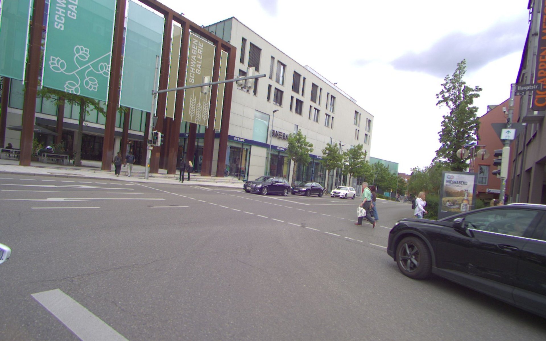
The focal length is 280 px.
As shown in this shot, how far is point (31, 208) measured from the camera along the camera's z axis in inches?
263

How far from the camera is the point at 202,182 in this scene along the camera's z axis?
24.0 m

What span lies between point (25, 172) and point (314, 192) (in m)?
21.2

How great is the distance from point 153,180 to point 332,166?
2675cm

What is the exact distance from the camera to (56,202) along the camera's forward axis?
783 cm

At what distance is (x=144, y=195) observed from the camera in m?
11.7

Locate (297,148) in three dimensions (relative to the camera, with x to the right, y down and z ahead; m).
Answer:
(2.71, -3.38, 33.38)

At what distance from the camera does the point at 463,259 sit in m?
4.43

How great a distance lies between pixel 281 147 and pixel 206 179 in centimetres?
1626

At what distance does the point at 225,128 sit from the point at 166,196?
654 inches

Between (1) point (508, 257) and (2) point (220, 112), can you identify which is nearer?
(1) point (508, 257)

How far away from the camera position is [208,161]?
1054 inches

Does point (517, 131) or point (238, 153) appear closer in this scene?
point (517, 131)

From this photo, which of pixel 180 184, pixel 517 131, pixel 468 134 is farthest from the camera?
pixel 468 134

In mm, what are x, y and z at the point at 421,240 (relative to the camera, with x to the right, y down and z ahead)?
(2710, 1106, 5148)

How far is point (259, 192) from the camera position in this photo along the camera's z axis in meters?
20.3

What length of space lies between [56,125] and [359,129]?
52.9 m

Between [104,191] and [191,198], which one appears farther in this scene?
[191,198]

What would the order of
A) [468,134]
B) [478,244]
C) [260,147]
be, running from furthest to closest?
[260,147] > [468,134] > [478,244]

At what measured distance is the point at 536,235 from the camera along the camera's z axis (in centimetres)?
374

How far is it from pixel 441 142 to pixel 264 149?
19.9 meters

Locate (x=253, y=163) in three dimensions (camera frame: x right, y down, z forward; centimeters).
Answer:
(-261, -176, 3511)

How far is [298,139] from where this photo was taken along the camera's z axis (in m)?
33.7
